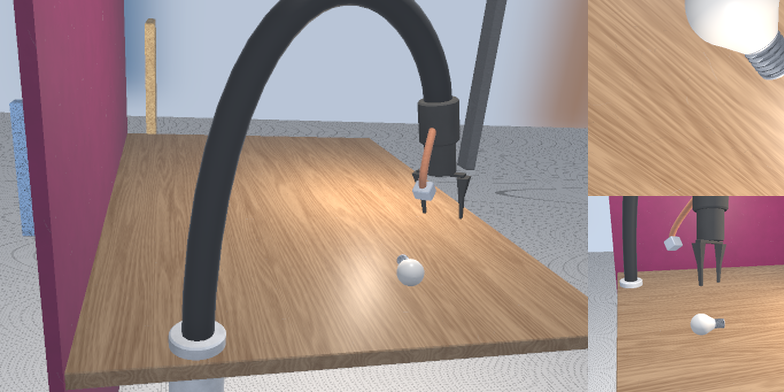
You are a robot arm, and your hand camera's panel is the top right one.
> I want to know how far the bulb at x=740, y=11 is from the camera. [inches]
6.4 inches.
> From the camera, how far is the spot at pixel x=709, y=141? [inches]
11.5 inches.
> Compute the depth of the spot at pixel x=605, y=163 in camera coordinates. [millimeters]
316 millimeters.
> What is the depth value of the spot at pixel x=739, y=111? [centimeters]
27.1 centimeters.
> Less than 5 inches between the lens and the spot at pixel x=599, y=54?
No.
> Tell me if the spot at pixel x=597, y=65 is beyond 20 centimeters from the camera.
Yes.
